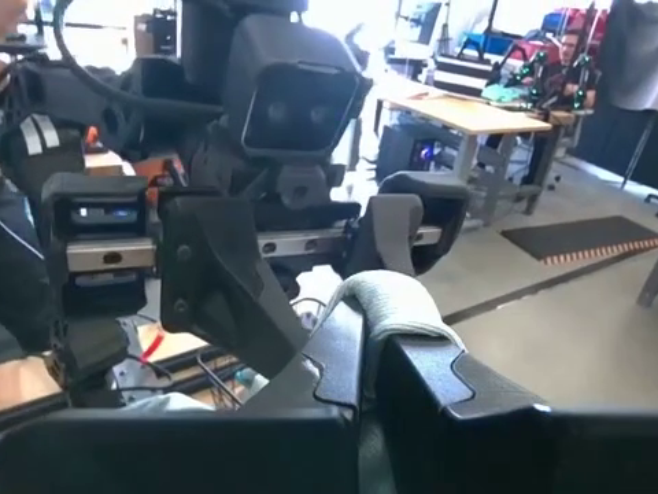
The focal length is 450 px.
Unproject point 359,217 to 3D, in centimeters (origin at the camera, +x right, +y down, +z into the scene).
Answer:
(1.5, -1.4, 21.0)

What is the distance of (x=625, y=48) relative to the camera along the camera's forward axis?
426.2 centimetres

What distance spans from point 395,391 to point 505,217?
376.1 cm

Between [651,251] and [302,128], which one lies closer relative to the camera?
[302,128]

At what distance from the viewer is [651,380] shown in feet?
6.80

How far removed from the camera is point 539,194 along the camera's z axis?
12.118 feet

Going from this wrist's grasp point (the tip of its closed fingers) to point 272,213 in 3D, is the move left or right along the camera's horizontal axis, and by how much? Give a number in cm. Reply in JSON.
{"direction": "left", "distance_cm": 3.6}

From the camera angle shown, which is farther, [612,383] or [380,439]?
[612,383]

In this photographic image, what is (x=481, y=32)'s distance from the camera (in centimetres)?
373.4

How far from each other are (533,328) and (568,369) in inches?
11.55

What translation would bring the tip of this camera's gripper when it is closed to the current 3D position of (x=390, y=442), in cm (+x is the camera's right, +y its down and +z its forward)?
(0.0, 2.0, -2.3)

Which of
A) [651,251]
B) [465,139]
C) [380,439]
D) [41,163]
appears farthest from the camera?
[651,251]

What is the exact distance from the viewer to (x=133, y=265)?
0.546 feet

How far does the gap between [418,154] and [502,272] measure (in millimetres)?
1305

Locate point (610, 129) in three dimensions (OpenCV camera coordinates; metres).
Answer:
(2.925, -1.217, 4.544)

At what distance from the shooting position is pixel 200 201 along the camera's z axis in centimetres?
15.3

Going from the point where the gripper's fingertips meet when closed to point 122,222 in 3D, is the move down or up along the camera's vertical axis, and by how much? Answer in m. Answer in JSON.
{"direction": "up", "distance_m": 0.026}

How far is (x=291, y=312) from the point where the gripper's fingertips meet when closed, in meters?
0.04

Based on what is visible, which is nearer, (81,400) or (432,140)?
(81,400)

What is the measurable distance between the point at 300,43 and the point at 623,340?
271.0 centimetres

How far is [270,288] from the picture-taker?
150mm

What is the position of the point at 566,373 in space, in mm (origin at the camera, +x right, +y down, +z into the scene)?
(1114, 593, 2066)

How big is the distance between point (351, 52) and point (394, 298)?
0.13 m

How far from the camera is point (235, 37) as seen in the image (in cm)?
18.7

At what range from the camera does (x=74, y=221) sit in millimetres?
156

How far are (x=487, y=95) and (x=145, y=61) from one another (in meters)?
3.39

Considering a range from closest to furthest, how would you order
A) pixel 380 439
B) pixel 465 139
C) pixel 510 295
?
pixel 380 439, pixel 510 295, pixel 465 139
